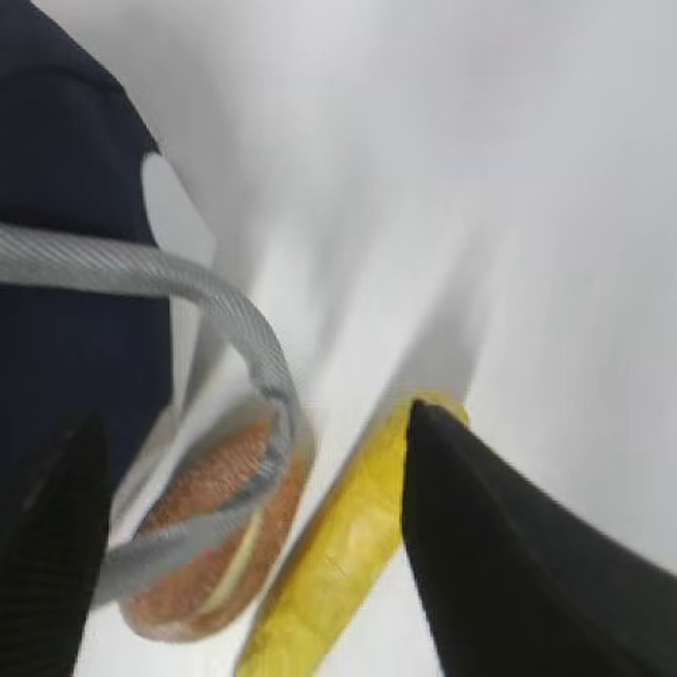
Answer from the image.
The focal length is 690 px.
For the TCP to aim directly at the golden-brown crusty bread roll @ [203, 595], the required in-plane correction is 2.1 centimeters left and 17.1 centimeters down.
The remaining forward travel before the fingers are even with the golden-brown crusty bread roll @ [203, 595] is 13.2 centimeters.
